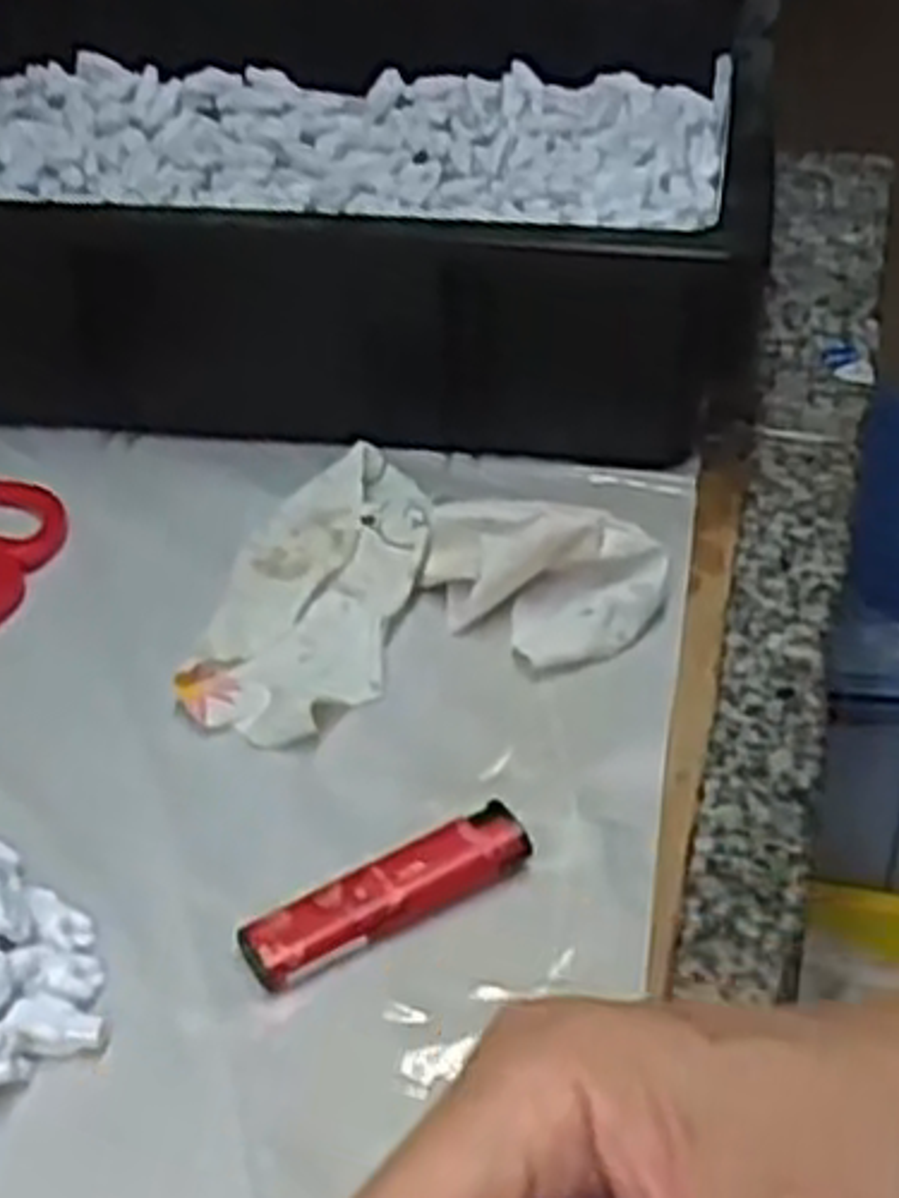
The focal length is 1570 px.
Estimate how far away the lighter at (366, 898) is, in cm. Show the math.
Edge pixels: (248, 965), (524, 828)
True size ≈ 7.6 cm
Apparent size = √((524 − 248)² + (965 − 828)²) = 308 px
Distance = focal length × true size / apparent size = 1570 × 7.6 / 308 = 38.7 cm
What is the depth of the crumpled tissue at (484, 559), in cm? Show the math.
Edge pixels: (172, 687), (665, 550)
True size ≈ 15.7 cm
Apparent size = √((665 − 172)² + (687 − 550)²) = 512 px
Distance = focal length × true size / apparent size = 1570 × 15.7 / 512 = 48.1 cm
